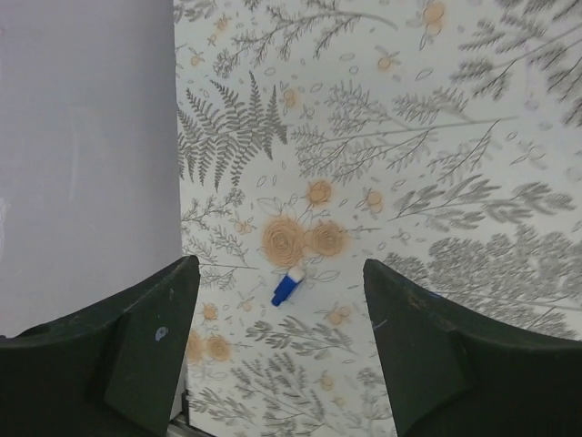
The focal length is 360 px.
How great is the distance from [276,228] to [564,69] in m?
0.224

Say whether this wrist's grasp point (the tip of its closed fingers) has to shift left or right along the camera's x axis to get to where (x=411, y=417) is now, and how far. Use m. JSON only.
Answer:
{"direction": "right", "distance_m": 0.035}

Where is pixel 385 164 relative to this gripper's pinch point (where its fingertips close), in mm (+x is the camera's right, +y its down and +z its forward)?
(77, -61, 115)

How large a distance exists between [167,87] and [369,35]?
215 mm

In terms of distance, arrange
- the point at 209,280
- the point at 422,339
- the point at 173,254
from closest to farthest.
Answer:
the point at 422,339
the point at 209,280
the point at 173,254

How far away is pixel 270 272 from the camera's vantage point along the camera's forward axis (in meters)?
0.325

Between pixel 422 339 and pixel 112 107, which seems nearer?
pixel 422 339

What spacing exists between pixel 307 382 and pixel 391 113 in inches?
9.47

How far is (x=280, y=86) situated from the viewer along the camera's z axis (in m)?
0.295

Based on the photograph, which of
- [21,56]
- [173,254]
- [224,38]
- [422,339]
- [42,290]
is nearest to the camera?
[422,339]

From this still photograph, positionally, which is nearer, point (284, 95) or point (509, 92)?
point (509, 92)

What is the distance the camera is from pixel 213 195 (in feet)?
1.128

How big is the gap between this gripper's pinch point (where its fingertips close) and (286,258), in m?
0.166

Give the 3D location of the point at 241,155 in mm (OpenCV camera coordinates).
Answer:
(-38, -60, 323)

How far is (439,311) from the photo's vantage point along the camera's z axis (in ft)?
0.288

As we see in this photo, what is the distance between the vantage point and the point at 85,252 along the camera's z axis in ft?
1.034

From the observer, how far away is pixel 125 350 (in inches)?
3.18

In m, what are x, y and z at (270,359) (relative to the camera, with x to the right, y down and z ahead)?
(-0.013, 0.131, 0.339)

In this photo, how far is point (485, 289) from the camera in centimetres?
24.5

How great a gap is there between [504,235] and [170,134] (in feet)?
1.053

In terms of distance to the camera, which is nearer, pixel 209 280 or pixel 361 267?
pixel 361 267

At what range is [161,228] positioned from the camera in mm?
391

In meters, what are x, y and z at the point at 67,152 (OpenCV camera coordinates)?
(-0.181, -0.058, 0.295)

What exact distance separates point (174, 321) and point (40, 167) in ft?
0.780

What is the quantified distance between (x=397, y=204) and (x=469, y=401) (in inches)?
8.35

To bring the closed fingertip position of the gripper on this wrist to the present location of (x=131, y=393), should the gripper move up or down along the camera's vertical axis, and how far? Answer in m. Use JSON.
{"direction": "down", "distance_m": 0.023}

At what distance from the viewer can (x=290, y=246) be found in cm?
31.1
